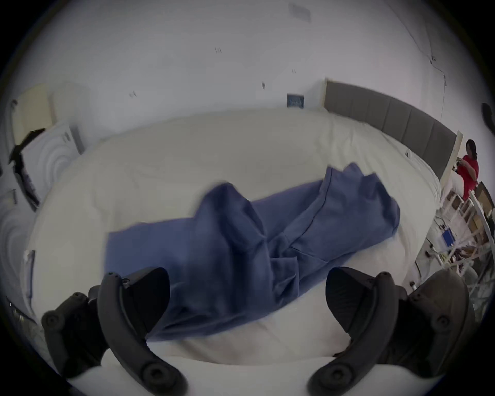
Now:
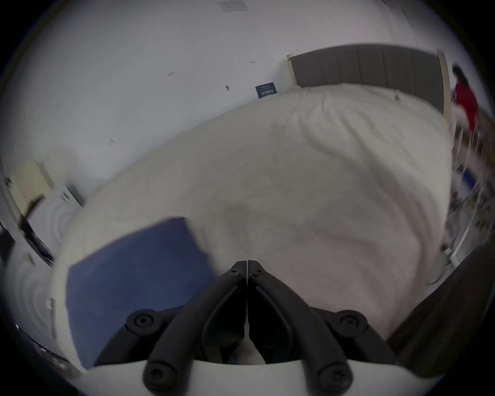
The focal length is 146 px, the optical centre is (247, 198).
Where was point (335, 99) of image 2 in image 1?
[359, 137]
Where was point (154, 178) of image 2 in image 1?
[201, 147]
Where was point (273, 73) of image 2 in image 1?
[307, 88]
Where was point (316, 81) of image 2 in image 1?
[343, 111]
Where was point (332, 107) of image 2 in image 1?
[357, 145]
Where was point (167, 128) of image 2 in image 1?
[194, 102]
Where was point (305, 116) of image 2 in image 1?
[339, 145]
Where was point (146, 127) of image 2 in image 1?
[174, 93]
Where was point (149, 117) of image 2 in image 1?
[182, 84]
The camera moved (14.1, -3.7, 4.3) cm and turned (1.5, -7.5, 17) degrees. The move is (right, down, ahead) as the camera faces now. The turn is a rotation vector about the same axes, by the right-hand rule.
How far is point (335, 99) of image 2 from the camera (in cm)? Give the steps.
In image 1: (359, 137)
Lens distortion: too large to triangulate
Estimated depth ≈ 41.4 cm
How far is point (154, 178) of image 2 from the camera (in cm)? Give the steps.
In image 1: (201, 147)
Lens distortion: too large to triangulate
Estimated depth ≈ 33.8 cm
